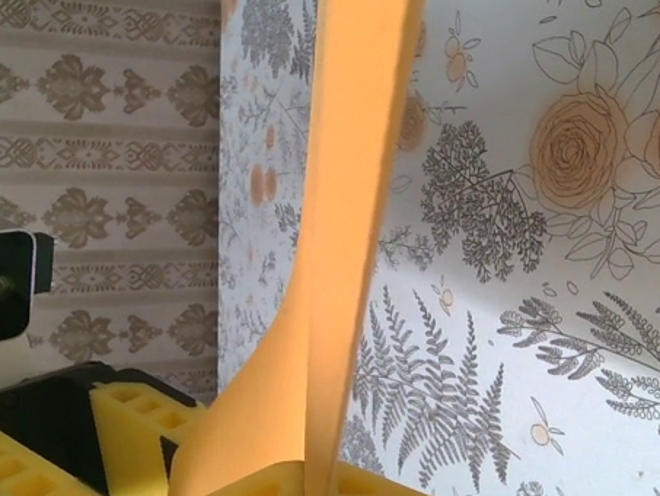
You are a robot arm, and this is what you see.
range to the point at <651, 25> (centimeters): 17
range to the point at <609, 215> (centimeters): 19
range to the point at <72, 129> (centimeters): 61
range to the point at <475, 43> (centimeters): 24
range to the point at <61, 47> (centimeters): 60
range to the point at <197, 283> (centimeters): 70
